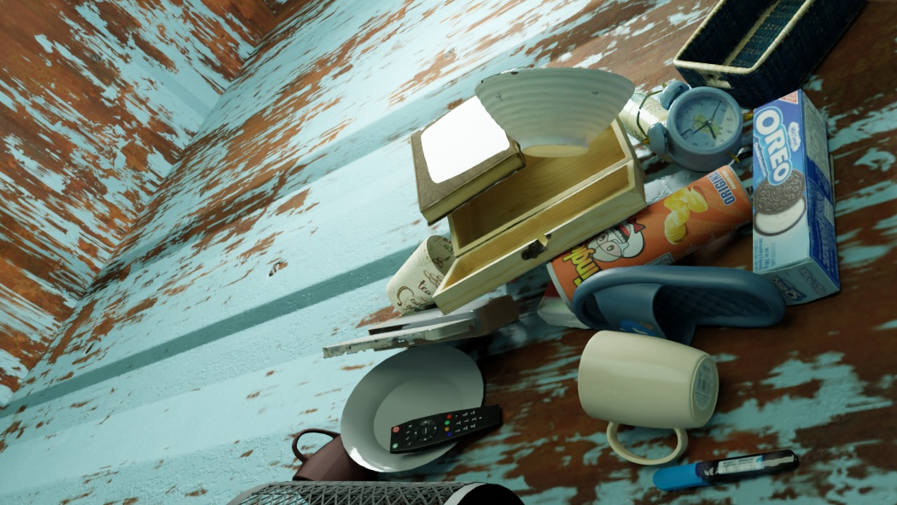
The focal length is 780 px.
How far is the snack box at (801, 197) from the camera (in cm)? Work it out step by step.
Edge pixels: (786, 95), (799, 304)
Actual span across the line of sight ~ 20.1 cm
Apparent span = sqrt((799 - 786)**2 + (304 - 95)**2) = 209 px
Depth = focal length * actual span / apparent span = 780 * 20.1 / 209 = 75.0 cm
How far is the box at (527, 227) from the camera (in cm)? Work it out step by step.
Edge pixels: (435, 292), (643, 177)
Actual span across the line of sight ~ 27.8 cm
Apparent span = sqrt((643 - 435)**2 + (292 - 177)**2) = 238 px
Depth = focal length * actual span / apparent span = 780 * 27.8 / 238 = 91.1 cm
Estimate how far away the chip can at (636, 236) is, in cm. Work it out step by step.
Edge pixels: (546, 295), (744, 189)
Actual span across the line of sight ~ 23.1 cm
Apparent span = sqrt((744 - 546)**2 + (295 - 189)**2) = 225 px
Depth = focal length * actual span / apparent span = 780 * 23.1 / 225 = 80.1 cm
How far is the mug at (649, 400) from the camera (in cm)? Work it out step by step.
Edge pixels: (578, 396), (718, 396)
Actual span across the line of sight ~ 12.4 cm
Apparent span = 718 - 578 = 140 px
Depth = focal length * actual span / apparent span = 780 * 12.4 / 140 = 69.1 cm
